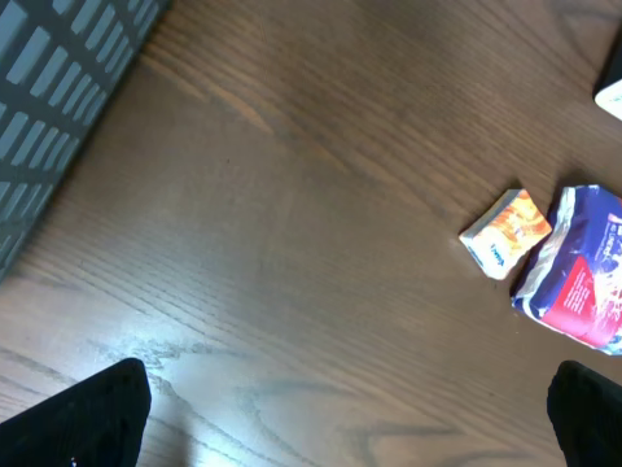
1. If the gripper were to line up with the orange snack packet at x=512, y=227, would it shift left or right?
right
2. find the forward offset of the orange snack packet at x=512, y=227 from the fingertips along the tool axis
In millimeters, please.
277 millimeters
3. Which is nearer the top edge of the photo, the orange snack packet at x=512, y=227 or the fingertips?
the orange snack packet at x=512, y=227
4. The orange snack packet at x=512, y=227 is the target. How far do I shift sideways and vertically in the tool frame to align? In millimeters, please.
151 millimeters to the right and 91 millimeters down
